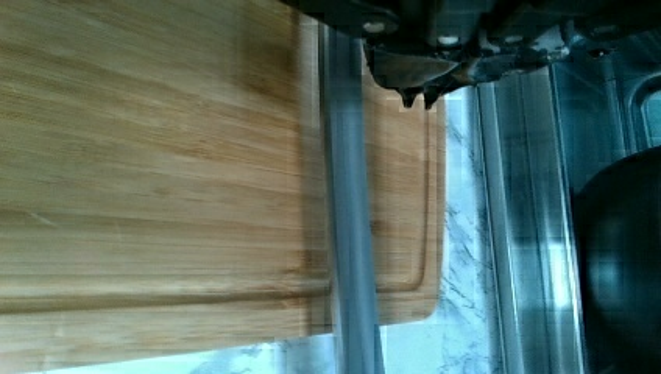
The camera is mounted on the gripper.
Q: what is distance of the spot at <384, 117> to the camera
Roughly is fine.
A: 0.24 m.
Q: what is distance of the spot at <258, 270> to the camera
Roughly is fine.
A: 0.17 m.
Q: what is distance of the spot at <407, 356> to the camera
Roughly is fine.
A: 0.25 m.
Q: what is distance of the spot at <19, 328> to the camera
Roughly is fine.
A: 0.12 m.
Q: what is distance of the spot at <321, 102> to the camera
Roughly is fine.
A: 0.19 m.
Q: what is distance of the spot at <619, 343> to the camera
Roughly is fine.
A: 0.29 m.
